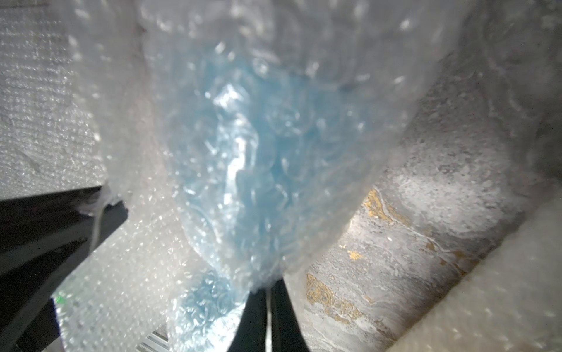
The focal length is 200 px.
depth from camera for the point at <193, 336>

129 mm

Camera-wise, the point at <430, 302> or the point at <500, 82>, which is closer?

the point at <500, 82>

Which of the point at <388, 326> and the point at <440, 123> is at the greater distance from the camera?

the point at <388, 326>

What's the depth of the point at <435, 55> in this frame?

101 mm

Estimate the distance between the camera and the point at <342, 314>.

169 mm

